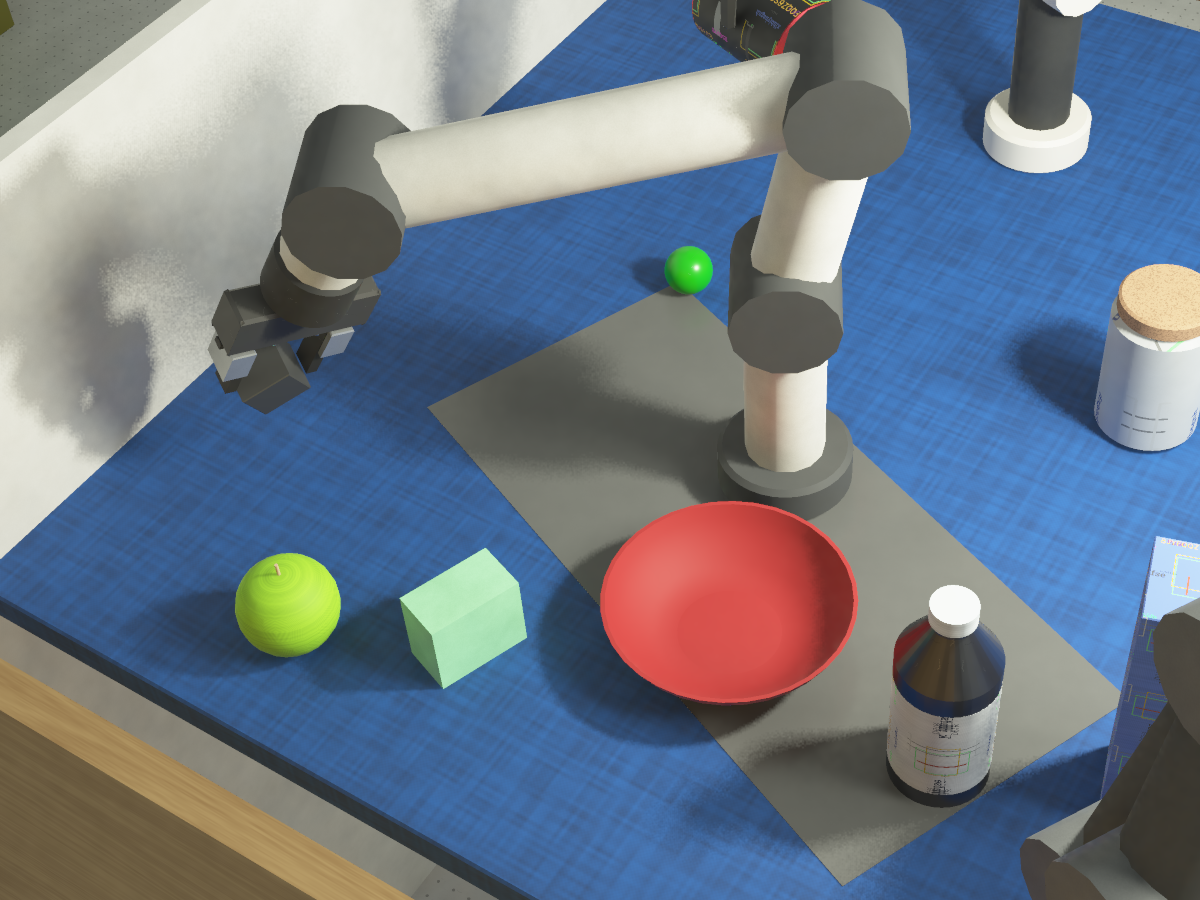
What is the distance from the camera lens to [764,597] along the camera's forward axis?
4.477ft

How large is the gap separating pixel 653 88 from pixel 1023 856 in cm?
50.7

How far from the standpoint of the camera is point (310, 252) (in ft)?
3.99

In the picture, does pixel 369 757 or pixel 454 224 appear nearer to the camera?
pixel 369 757

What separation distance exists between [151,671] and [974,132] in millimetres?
863

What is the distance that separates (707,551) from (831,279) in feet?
0.74

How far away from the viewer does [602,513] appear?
143.5 cm

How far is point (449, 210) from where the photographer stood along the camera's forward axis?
1.21m

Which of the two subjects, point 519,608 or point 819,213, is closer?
point 819,213

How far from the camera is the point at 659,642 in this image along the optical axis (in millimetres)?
1341

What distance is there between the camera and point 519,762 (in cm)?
128.9

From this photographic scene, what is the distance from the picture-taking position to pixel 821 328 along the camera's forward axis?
4.199ft

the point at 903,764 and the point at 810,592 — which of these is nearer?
the point at 903,764

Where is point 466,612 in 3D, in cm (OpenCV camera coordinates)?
(-9.0, 11.0, 130.1)

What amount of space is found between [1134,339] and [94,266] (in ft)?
2.48

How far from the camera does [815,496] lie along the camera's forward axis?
139.7 cm

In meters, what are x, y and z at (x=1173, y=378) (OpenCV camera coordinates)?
(0.411, -0.051, 1.378)
